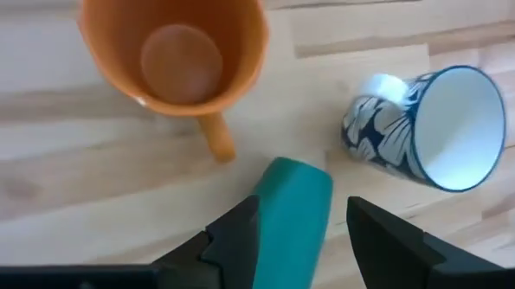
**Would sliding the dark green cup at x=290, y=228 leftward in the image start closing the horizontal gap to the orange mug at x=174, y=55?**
yes

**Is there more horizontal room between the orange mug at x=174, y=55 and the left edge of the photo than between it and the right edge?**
no

